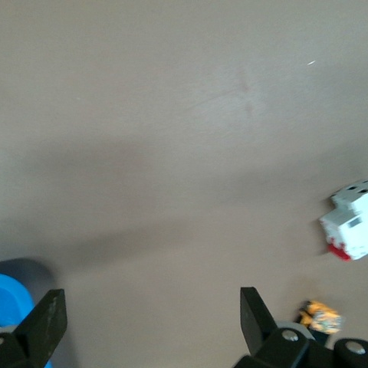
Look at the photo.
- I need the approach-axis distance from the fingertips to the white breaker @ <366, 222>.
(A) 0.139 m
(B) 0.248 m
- (A) 0.139 m
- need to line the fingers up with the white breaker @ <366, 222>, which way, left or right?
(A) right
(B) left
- (A) right
